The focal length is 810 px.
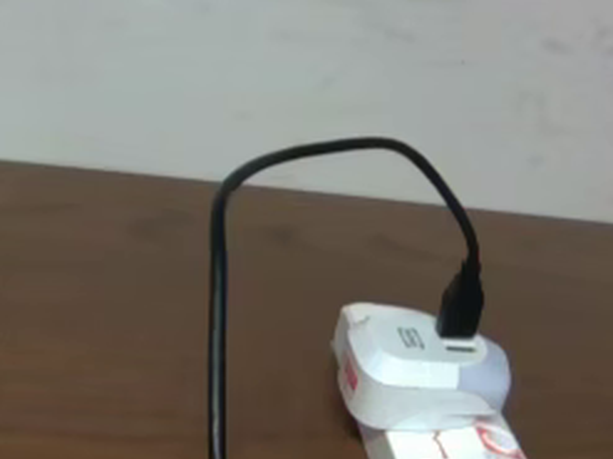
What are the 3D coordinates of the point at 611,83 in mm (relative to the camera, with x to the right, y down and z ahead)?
(220, -106, 645)

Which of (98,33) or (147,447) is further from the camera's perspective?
(98,33)

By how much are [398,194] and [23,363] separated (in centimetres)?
36.0

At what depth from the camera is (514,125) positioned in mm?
648

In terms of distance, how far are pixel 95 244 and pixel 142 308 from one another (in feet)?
0.265

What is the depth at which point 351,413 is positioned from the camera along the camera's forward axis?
0.363m

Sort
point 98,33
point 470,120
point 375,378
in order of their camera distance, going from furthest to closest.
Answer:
point 470,120 → point 98,33 → point 375,378

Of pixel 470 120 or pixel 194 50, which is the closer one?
pixel 194 50

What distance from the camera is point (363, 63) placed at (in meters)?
0.607

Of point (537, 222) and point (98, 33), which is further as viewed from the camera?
point (537, 222)

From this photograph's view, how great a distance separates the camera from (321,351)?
1.433ft

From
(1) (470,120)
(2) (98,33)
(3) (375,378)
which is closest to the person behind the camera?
(3) (375,378)

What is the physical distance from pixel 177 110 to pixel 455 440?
34.5 cm

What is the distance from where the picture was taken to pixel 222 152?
0.621 m

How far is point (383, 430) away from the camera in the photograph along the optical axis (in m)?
0.355

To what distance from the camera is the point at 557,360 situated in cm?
47.0

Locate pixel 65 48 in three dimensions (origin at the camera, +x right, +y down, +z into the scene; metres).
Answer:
(-0.172, -0.129, 0.566)

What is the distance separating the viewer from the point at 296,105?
613 mm

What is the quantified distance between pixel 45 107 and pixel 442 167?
1.006ft

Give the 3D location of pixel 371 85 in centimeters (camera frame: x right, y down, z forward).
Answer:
(4.4, -10.4, 61.6)

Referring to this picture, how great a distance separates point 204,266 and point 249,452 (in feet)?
0.547

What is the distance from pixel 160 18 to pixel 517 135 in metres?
0.284

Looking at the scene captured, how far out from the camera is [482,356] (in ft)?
1.172
